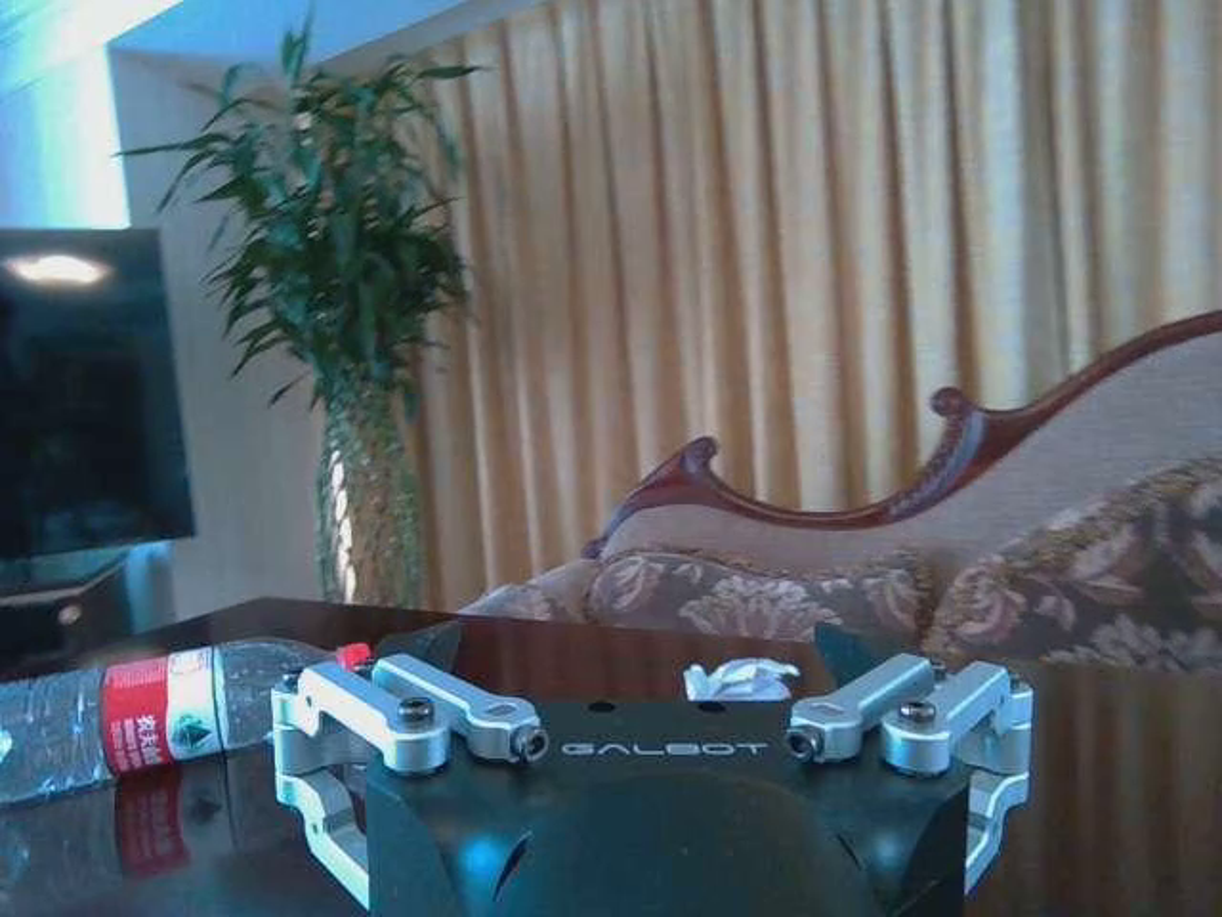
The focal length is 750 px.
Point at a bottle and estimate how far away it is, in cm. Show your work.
Position in the image: (86, 726)
Edges: (151, 659), (171, 761)
Size in the image = √((171 - 151)² + (761 - 659)²) = 104 px
Actual size ≈ 5.8 cm
Depth = focal length × actual size / size in the image = 750 × 5.8 / 104 = 41.8 cm
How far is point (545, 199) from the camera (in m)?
2.569
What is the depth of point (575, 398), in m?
2.610
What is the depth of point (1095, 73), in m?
1.824
